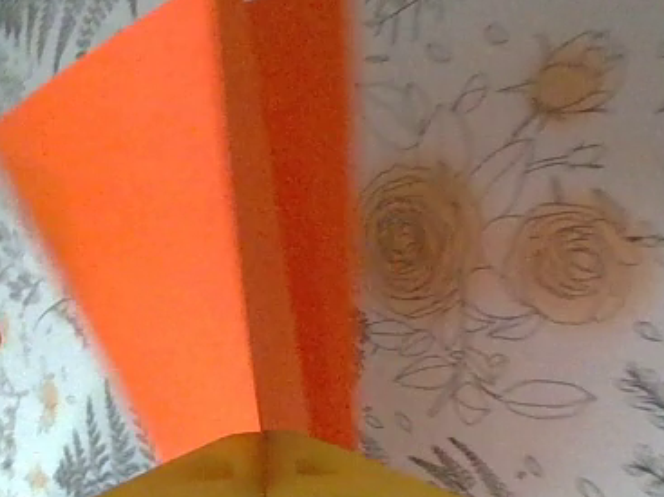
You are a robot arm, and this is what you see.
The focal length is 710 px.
Need depth of the point at (x=634, y=304) from the camera. In mm, please.

150mm

Which of the two, the point at (x=433, y=347) or the point at (x=648, y=353), is further from the camera?

the point at (x=433, y=347)

What distance separates the point at (x=47, y=67) from the camera in mm?

310mm

What's the camera's distance to the point at (x=527, y=262) in mm?

164mm

Please estimate how far the point at (x=49, y=31) lies from the point at (x=648, y=353). In mm, please.

276mm

Can you measure the point at (x=433, y=347) to the point at (x=634, y=304) in mm?

50mm

